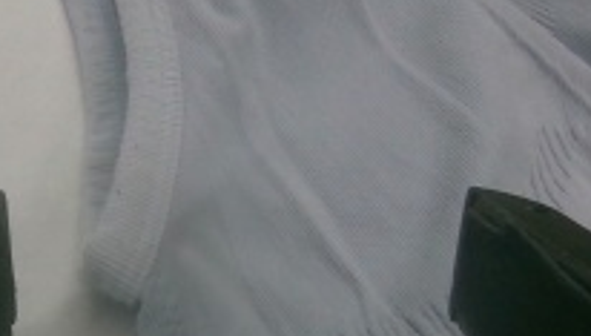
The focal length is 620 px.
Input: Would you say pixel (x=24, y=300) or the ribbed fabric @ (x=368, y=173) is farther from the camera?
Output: The ribbed fabric @ (x=368, y=173) is the more distant one.
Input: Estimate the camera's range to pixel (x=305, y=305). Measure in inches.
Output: It's about 6.2 in away.
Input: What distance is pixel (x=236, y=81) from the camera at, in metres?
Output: About 0.174 m from the camera.
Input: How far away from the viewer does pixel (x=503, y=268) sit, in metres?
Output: 0.090 m or so.
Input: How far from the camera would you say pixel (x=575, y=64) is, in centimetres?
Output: Maybe 22.9 cm.
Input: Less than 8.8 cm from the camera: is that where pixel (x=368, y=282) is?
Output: No.
